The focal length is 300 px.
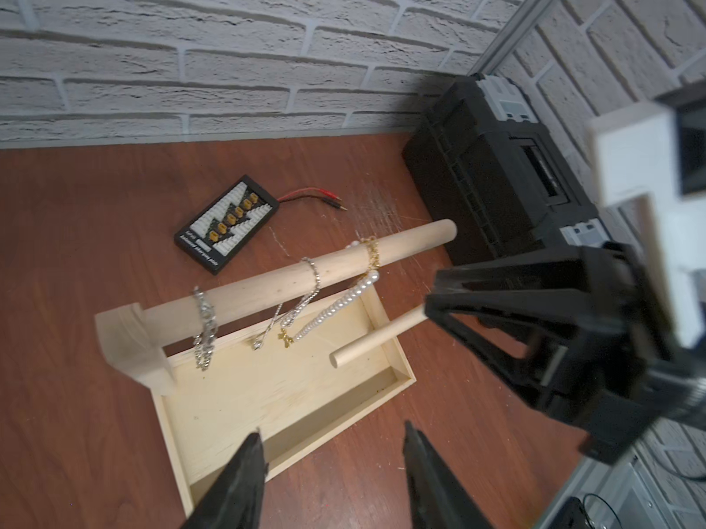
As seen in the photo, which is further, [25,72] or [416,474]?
[25,72]

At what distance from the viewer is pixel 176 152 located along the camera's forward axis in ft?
1.417

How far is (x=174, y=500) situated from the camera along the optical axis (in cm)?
28.6

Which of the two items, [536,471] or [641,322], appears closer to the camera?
[641,322]

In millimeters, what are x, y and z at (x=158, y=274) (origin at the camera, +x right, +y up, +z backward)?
(-244, -12, -359)

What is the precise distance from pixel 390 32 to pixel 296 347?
495mm

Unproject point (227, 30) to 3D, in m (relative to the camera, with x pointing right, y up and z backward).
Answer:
(-0.163, 0.283, -0.384)

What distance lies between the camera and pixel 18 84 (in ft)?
1.076

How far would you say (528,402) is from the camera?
15.7 cm

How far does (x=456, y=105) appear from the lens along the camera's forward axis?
529 millimetres

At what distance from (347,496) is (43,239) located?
1.497ft

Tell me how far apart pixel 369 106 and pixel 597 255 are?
0.570 meters

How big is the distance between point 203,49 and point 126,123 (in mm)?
151

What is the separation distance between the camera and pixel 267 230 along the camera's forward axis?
448 mm

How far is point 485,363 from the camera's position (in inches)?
6.61

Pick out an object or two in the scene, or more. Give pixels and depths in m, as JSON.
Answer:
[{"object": "stand", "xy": [249, 286], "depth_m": 0.153}]

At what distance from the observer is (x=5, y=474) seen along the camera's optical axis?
242 millimetres

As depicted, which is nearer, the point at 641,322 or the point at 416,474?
the point at 416,474
